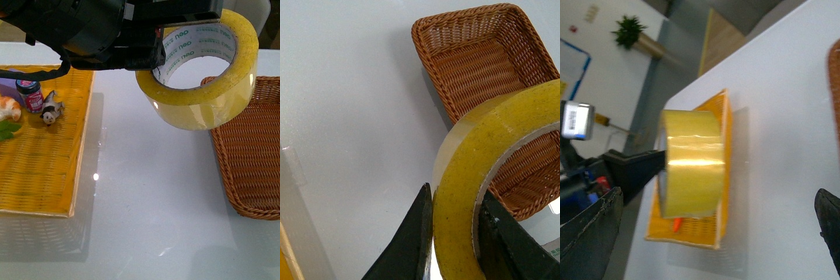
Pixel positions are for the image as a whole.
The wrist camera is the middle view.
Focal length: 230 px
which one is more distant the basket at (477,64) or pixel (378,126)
The basket at (477,64).
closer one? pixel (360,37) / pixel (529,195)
Pixel (529,195).
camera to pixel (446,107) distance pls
Approx. 36 centimetres.
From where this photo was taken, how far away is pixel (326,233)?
Approx. 32 centimetres.
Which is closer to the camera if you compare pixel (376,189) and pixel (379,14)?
Pixel (376,189).
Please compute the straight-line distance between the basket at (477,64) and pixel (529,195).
Approx. 27 centimetres.
